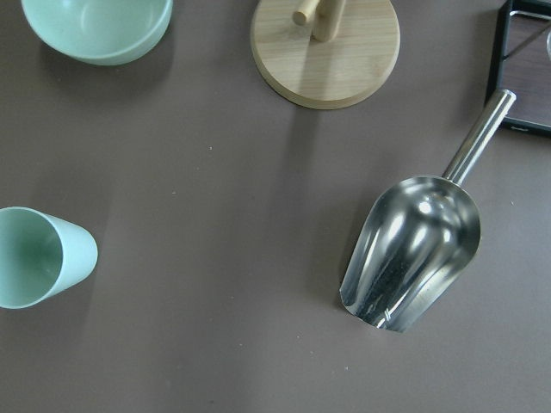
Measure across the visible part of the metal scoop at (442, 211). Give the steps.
Actual size ≈ 8.3 cm
Edge pixels: (404, 181), (479, 240)
Size in the image = √((479 − 404)² + (240 − 181)²) = 95 px
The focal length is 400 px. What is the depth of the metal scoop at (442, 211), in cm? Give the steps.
Depth = focal length × actual size / size in the image = 400 × 8.3 / 95 = 34.9 cm
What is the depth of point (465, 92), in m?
0.402
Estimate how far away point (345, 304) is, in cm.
36.4
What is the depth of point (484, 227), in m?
0.387
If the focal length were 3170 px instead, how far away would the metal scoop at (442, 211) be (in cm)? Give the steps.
Depth = focal length × actual size / size in the image = 3170 × 8.3 / 95 = 277.0 cm
